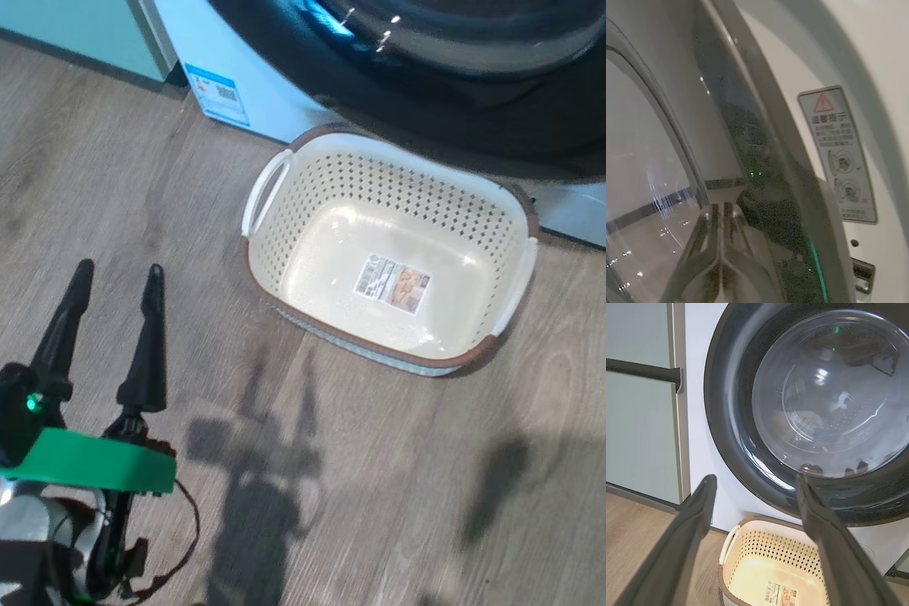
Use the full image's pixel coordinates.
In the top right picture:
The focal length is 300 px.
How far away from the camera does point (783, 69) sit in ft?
0.588

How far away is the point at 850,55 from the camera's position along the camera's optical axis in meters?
0.145

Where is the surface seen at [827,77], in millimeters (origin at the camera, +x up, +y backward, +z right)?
(38, -164, 36)

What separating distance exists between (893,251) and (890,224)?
0.017 m

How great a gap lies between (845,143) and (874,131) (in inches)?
0.91

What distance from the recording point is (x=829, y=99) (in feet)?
0.558

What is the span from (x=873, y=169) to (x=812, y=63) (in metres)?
0.065

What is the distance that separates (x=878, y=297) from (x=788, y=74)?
0.149 m

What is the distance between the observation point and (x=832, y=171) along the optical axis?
18.3cm

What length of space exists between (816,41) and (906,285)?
5.47 inches

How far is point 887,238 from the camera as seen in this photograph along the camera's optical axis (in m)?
0.175

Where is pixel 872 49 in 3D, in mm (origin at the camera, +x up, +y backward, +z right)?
(44, -138, 49)

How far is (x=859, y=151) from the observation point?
0.171 meters

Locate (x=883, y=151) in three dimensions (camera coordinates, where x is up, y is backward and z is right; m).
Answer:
(0.000, -0.153, 0.061)

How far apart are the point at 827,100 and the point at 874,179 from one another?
50 mm

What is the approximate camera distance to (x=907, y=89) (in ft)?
0.445

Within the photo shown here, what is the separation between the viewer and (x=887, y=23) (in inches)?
5.23

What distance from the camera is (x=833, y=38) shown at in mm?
148
